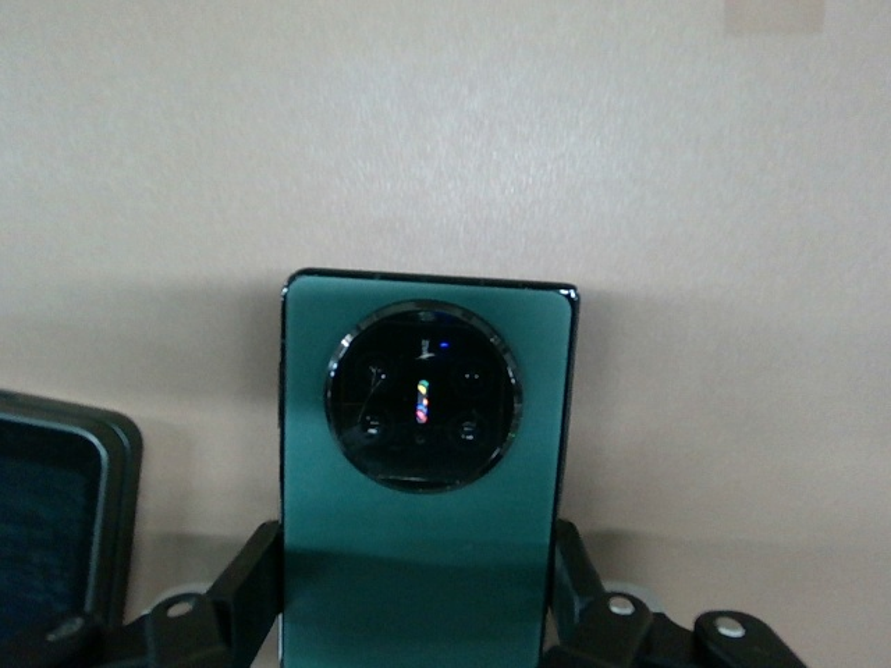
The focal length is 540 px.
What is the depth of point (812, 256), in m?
0.135
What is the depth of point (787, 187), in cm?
13.2
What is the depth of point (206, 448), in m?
0.145
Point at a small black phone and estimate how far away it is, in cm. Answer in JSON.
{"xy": [49, 517], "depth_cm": 13.4}
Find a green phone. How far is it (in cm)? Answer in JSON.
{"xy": [425, 475], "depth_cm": 12.9}
